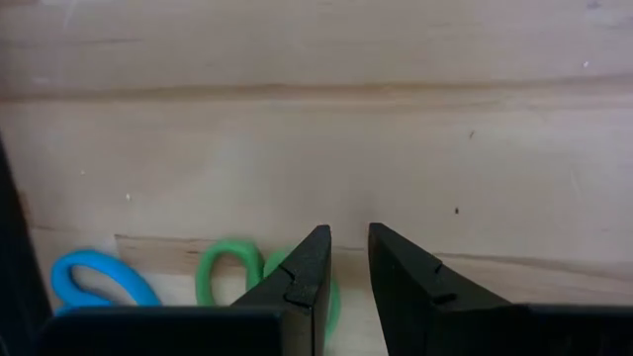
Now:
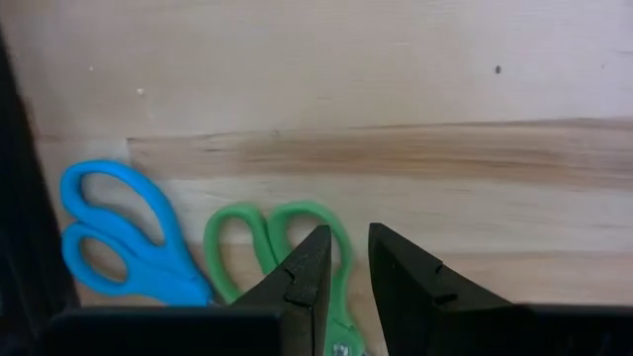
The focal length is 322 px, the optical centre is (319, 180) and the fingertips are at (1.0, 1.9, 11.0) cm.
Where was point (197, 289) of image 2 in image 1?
out of view
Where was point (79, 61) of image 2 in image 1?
[72, 165]
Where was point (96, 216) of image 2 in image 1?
[84, 298]
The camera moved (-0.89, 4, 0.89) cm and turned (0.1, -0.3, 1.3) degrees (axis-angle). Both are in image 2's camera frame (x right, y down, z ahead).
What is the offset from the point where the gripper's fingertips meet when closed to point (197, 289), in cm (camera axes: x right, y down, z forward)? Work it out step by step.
In image 1: out of view, so can't triangulate
Depth ≈ 12.6 cm
Right of the camera = (x - centre x) · depth / focal length = (197 - 319) · 12.6 / 322 = -4.8 cm
Down from the camera = (y - centre y) · depth / focal length = (289 - 180) · 12.6 / 322 = 4.3 cm
From the fingertips = (right, down, depth) - fingertips = (-4.8, 4.3, 12.6) - (1.0, 1.9, 11.0) = (-5.8, 2.4, 1.6) cm
Between the fingers? no
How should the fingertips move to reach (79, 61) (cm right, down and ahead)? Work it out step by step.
In image 1: (72, 165)
Lens distortion: small
Corrected for the turn = (72, 165) rotated by (-0.1, 0.3, -1.3) degrees = (74, 171)
Parallax in y = 171 - 61 = 110 px
Pixels from centre = 171 - 180 = -9 px
Depth = (focal length · move down - pixels from centre · move ahead) / parallax = (322 · 4 - (-9) · 0.89) / 110 = (1288 - (-8.01)) / 110 = 1296.01 / 110 = 11.8 cm
Right of the camera = (x - centre x) · depth / focal length = (79 - 319) · 11.8 / 322 = -8.8 cm
Down from the camera = (y - centre y) · depth / focal length = (61 - 180) · 11.8 / 322 = -4.4 cm
From the fingertips = (right, down, depth) - fingertips = (-8.8, -4.4, 11.8) - (1.0, 1.9, 11.0) = (-9.8, -6.3, 0.8) cm
Between the fingers? no
